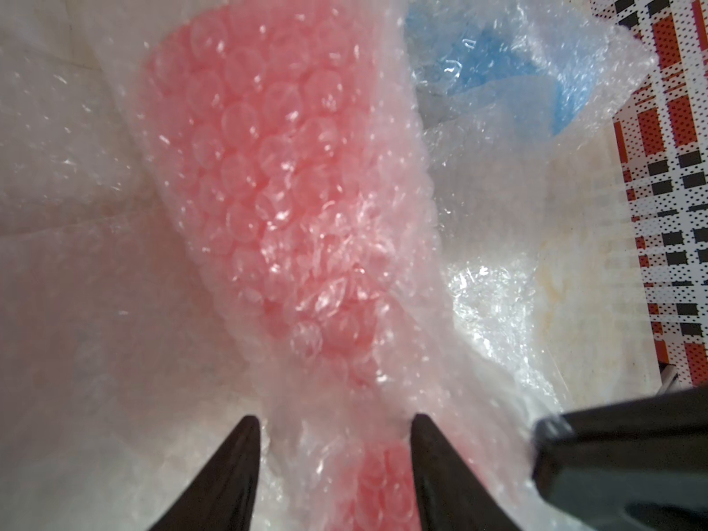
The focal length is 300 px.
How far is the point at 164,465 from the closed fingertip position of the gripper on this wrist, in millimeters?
79

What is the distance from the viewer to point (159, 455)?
11.7 cm

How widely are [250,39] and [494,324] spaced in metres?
0.253

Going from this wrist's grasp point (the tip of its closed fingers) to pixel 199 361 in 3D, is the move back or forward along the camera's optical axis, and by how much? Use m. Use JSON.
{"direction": "forward", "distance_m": 0.032}

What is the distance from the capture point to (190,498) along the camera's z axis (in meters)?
0.061

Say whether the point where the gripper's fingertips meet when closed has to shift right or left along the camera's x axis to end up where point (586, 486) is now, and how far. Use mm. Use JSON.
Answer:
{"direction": "right", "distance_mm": 61}

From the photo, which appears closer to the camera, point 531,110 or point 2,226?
point 2,226

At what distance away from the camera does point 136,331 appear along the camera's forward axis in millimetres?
116

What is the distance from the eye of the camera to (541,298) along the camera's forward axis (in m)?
0.313

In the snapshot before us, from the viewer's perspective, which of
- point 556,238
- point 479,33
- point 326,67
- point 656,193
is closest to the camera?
point 326,67

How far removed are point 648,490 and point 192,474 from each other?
0.484 feet

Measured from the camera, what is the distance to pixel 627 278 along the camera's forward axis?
18.23 inches

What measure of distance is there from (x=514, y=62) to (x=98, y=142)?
221 millimetres

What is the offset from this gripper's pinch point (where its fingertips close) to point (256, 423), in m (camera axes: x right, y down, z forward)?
(-0.023, -0.004, -0.006)

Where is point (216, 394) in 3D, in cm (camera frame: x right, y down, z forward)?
(-6.2, 5.4, 13.0)

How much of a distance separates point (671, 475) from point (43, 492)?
180 mm

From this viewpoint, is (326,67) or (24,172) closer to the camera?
(326,67)

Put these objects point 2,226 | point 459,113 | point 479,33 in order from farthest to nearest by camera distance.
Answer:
point 459,113
point 479,33
point 2,226

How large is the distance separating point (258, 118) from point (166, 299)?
0.091m

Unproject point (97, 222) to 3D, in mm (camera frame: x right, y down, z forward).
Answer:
(-102, -16, 111)

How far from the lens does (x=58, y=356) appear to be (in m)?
0.102

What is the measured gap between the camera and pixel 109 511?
106 millimetres

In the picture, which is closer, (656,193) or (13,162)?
(13,162)

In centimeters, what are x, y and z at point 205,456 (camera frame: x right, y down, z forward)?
(-6.5, 7.8, 12.6)

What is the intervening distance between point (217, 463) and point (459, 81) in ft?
0.697

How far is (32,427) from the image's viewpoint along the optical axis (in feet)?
0.317

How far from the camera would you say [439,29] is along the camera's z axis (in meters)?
0.159
